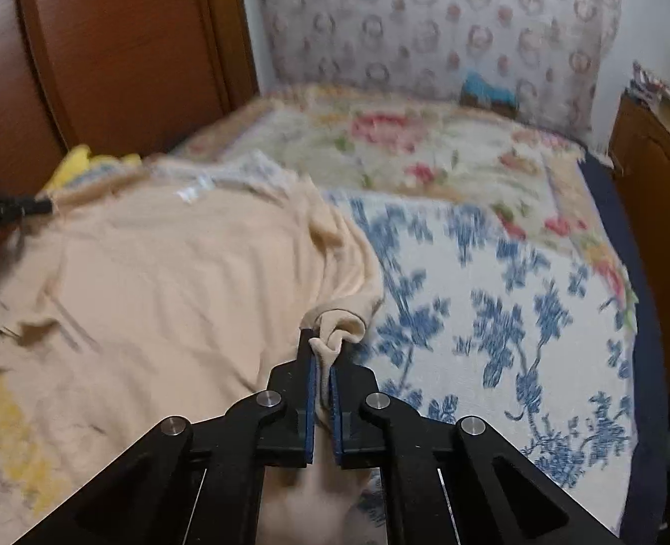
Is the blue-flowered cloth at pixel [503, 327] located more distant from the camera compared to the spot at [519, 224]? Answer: No
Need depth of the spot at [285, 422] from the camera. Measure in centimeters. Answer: Maybe 7.7 centimeters.
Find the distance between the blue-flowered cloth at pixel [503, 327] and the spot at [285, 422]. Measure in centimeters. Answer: About 13.2 centimeters, straight-line.
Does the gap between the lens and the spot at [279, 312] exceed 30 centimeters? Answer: No
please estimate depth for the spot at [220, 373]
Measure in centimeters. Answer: 13.8 centimeters from the camera.
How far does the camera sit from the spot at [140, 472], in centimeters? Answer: 4.9 centimeters from the camera.
